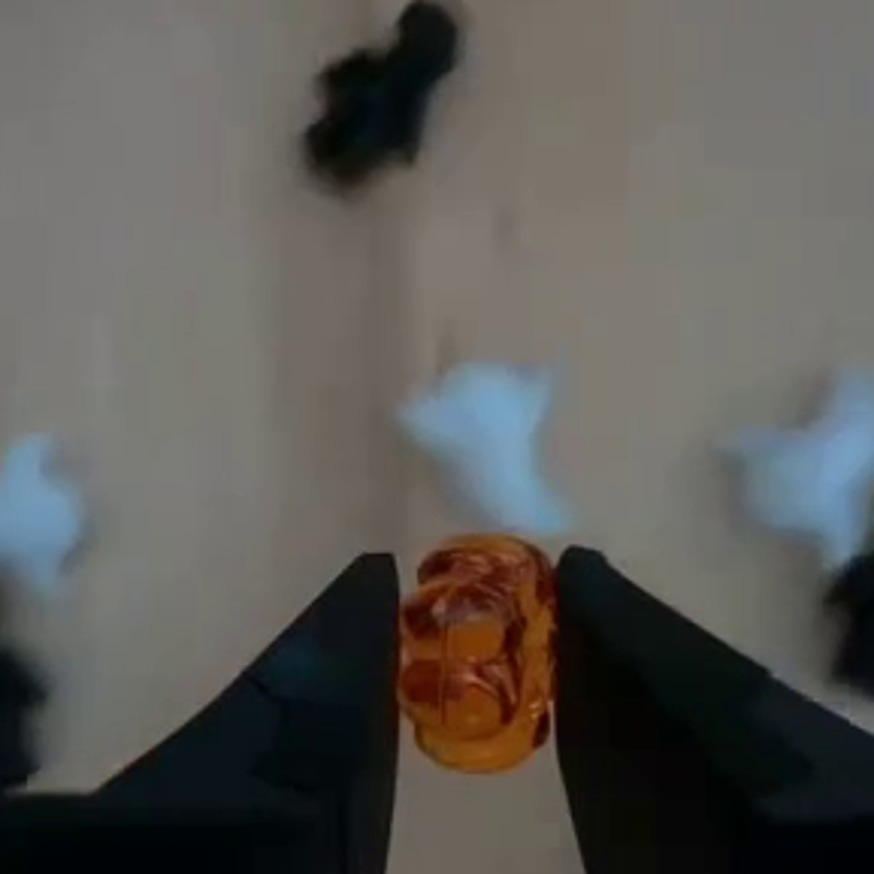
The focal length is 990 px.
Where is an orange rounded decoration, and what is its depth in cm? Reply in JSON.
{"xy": [476, 615], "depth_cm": 9.5}
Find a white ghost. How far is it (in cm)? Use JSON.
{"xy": [812, 467], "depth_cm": 15.5}
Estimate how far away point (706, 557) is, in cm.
16.2
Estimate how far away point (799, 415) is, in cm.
16.5
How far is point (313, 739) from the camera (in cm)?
6.6
